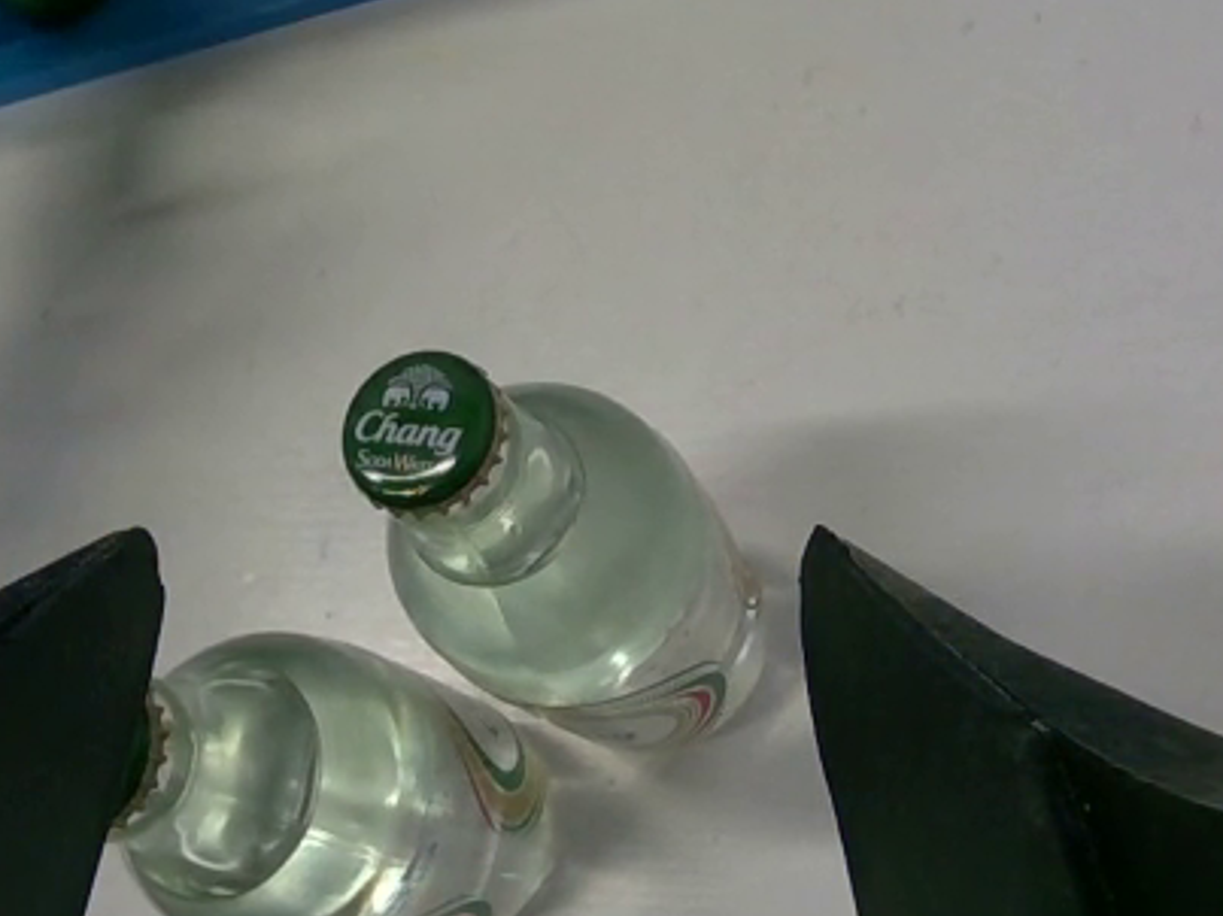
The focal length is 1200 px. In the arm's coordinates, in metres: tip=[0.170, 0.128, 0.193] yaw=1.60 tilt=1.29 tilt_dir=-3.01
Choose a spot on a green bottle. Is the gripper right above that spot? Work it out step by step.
Green bottle: at (569, 565)
Spot straight below the gripper: (756, 756)
Gap right in the image ≈ -0.009 m
Gap up in the image ≈ 0.018 m
Image right, in the arm's axes = (cos(yaw), sin(yaw)) = (cos(1.60), sin(1.60)) = (-0.029, 1.000)
Image up, in the arm's axes = (-sin(yaw), cos(yaw)) = (-1.000, -0.029)
Move = gap right * image right + gap up * image up = -0.009 * (-0.029, 1.000) + 0.018 * (-1.000, -0.029) = (-0.018, -0.010) m
Target = tip + move = (0.170, 0.128) + (-0.018, -0.010) = (0.152, 0.118) m
Distance to move = sqrt((-0.018)^2 + (-0.010)^2) = 0.021 m
Lined up (within 0.02 m)? 0.021 >= 0.02, so no
